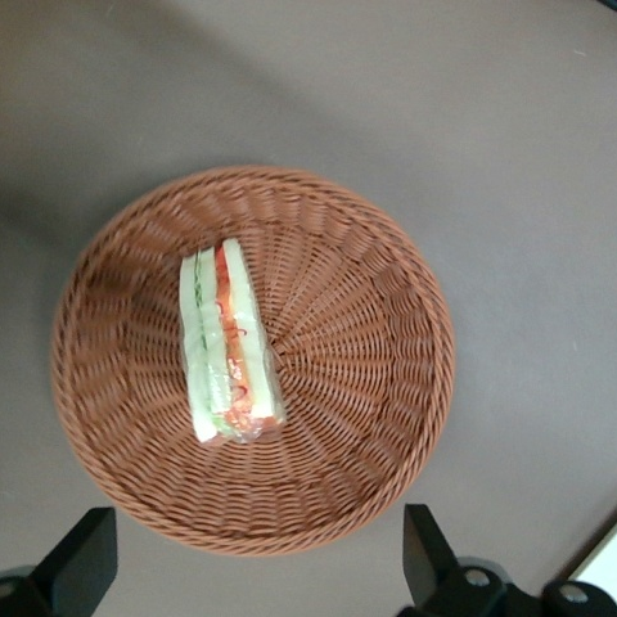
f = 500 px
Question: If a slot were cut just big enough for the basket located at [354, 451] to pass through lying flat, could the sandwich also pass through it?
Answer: yes

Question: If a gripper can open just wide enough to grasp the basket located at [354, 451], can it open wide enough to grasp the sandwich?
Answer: yes

